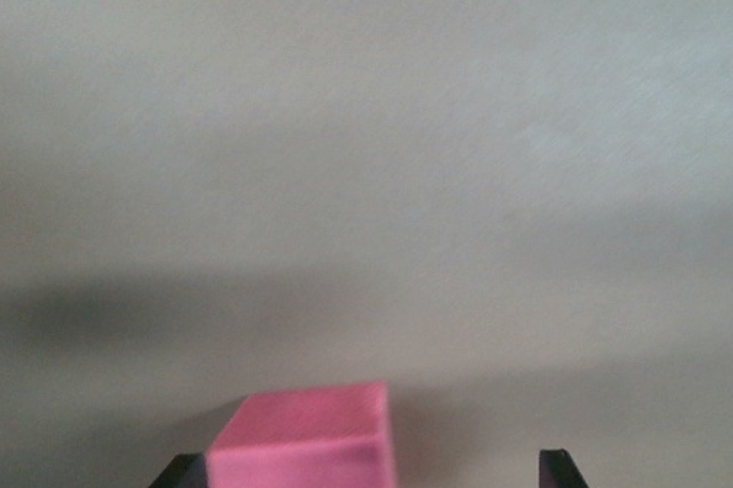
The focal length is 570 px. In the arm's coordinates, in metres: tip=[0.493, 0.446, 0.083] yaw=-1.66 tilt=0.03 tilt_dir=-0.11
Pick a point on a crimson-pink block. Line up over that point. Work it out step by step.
Crimson-pink block: pixel (308, 482)
Spot straight below the gripper: (380, 420)
Offset right in the picture ≈ -0.024 m
Offset up in the picture ≈ -0.017 m
Picture right, in the arm's axes = (cos(yaw), sin(yaw)) = (cos(-1.66), sin(-1.66)) = (-0.089, -0.996)
Picture up, in the arm's axes = (-sin(yaw), cos(yaw)) = (0.996, -0.089)
Move = offset right · picture right + offset up · picture up = -0.024 · (-0.089, -0.996) + (-0.017) · (0.996, -0.089) = (-0.015, 0.025) m
New position = tip + move = (0.493, 0.446) + (-0.015, 0.025) = (0.478, 0.471) m
Distance to move = √((-0.015)² + 0.025²) = 0.029 m
Lined up before moving (within 0.02 m)? 0.029 ≥ 0.02, so no
